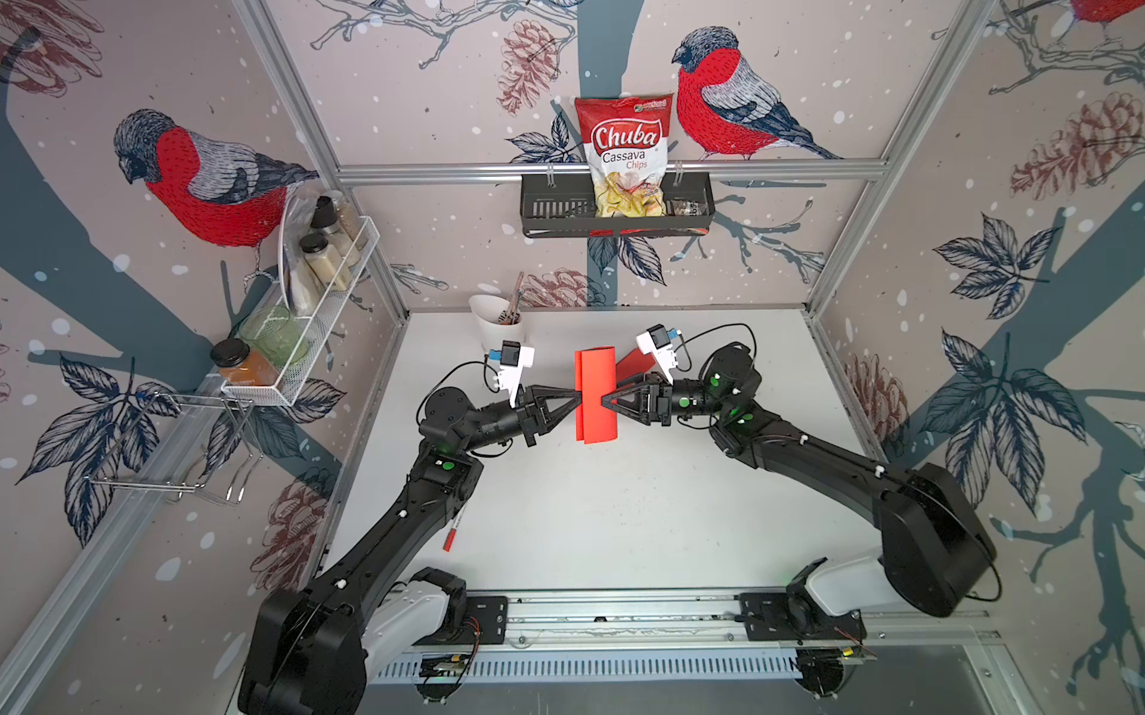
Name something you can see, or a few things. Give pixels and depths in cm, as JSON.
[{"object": "wooden utensil in cup", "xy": [507, 317], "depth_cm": 111.1}]
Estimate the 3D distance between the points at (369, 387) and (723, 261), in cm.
100.7
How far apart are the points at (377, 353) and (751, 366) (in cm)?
99.2
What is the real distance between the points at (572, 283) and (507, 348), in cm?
64.9
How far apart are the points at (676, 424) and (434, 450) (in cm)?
37.1
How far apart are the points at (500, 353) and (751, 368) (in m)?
0.355
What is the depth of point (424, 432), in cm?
55.3
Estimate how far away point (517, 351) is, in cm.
61.8
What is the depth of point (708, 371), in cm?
63.7
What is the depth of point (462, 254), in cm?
115.0
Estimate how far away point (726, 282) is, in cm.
123.8
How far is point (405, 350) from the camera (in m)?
1.168
